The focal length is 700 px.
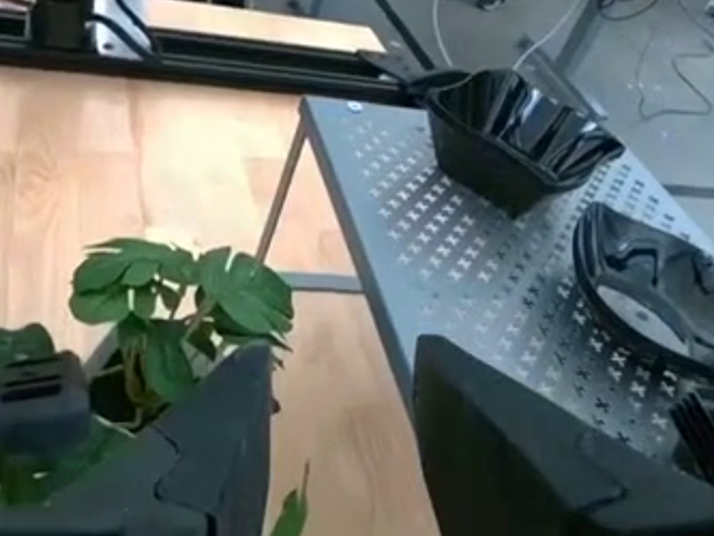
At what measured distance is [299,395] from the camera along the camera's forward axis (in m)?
0.44

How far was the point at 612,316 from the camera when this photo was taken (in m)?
0.31

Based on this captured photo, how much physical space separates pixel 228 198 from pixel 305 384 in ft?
0.60

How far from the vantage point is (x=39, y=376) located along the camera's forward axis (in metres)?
0.25

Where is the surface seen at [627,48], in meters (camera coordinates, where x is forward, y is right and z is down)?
(3.780, 1.395, -1.153)

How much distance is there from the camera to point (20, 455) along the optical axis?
0.24 metres

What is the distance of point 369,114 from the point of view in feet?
1.36

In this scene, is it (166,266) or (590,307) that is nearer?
(166,266)

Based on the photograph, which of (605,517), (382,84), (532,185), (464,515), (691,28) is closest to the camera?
(605,517)

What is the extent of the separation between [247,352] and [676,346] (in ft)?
0.83

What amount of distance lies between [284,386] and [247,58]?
399 millimetres

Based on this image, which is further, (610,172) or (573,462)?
(610,172)

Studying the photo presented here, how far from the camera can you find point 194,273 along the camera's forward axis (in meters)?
0.30

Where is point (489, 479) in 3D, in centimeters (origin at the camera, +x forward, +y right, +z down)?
(7.9, 1.4, 2.3)

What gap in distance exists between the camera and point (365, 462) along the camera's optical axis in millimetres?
427

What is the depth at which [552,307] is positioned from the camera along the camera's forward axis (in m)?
0.34

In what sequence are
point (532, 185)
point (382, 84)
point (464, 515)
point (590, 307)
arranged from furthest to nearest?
point (382, 84) > point (532, 185) > point (590, 307) > point (464, 515)

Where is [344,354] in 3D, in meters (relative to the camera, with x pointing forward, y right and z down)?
(0.483, -0.010, 0.060)

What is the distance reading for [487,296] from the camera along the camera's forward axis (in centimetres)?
32.6

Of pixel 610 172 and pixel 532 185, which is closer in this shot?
pixel 532 185

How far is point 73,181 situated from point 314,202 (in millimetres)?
199

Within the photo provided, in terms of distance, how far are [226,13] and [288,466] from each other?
57.5cm

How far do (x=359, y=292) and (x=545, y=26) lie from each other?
3475mm
